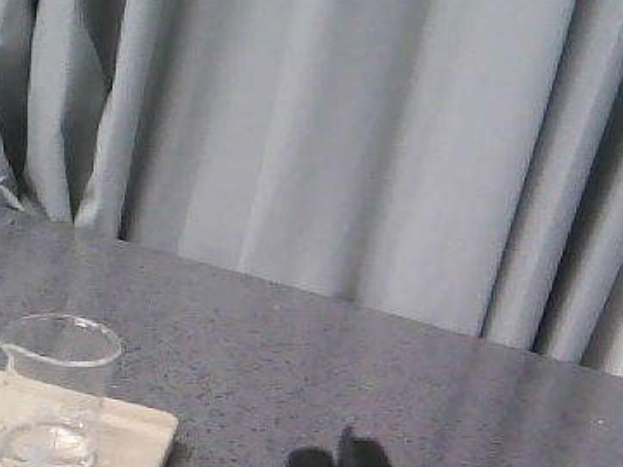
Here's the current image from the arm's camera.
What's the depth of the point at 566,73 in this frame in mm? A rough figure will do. Depth: 716 mm.
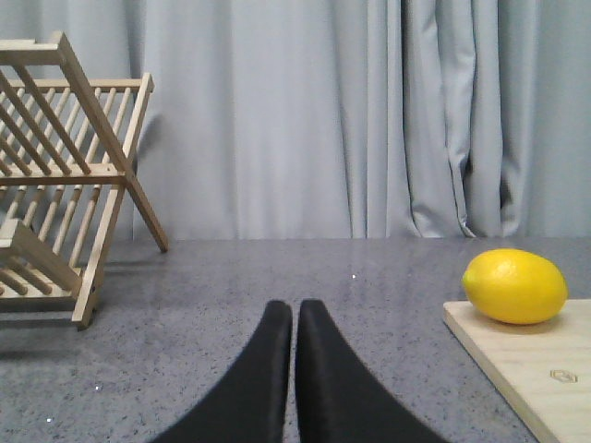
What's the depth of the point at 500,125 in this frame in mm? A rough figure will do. Depth: 732 mm.
